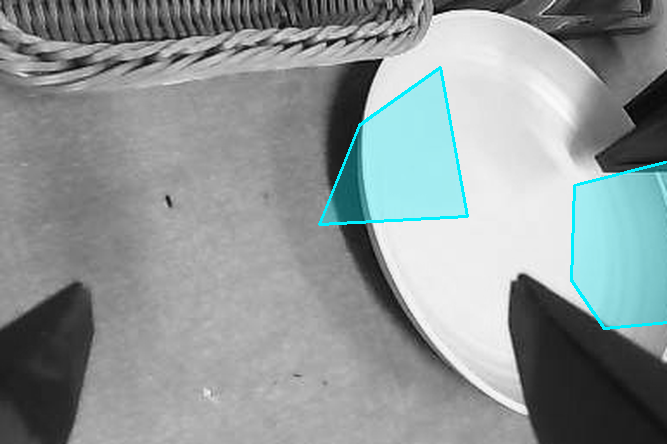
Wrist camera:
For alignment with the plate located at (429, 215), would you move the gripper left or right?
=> Aligning the TCP with the plate located at (429, 215) requires a shift to the right.
